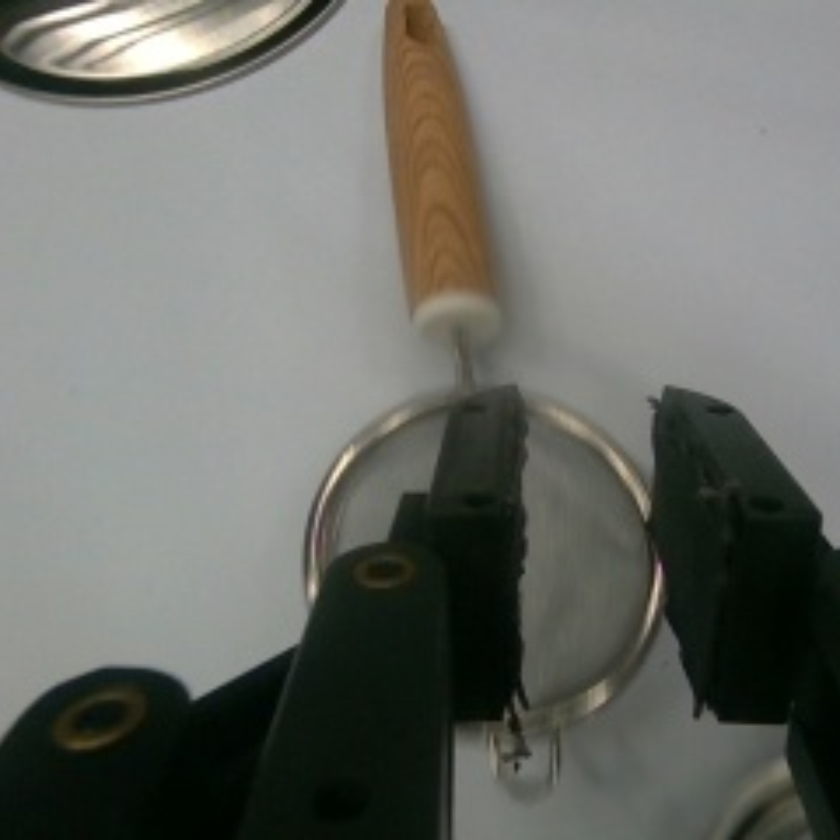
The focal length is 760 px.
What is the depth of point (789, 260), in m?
0.20
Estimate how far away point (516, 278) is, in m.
0.20
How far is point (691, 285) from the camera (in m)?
0.20
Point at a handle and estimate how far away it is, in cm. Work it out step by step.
Position in the image: (435, 173)
Opposite edges: (394, 179), (474, 166)
Size in pixels = √((474 − 394)² + (179 − 166)²) = 81 px
Real size ≈ 2.0 cm
Depth = focal length × real size ÷ size in pixels = 760 × 2.0 ÷ 81 = 18.8 cm
